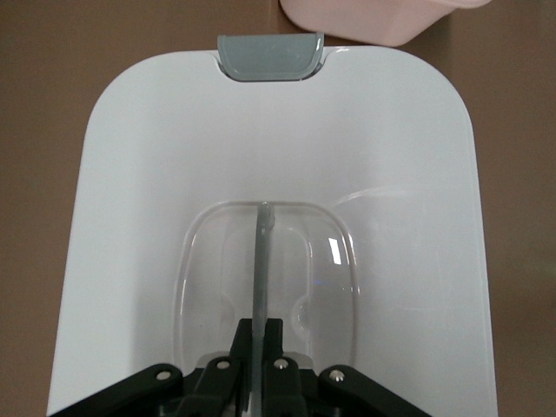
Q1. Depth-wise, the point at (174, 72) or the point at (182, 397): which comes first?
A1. point at (182, 397)

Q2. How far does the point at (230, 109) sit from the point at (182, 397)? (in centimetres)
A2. 15.3

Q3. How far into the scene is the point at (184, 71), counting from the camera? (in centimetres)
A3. 19.8

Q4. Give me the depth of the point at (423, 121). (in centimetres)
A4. 18.7

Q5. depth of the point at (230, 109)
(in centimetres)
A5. 20.1

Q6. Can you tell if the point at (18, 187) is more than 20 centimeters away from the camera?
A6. yes

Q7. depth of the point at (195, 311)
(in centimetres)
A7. 19.1

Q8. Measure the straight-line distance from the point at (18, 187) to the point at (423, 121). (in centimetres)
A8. 37.5

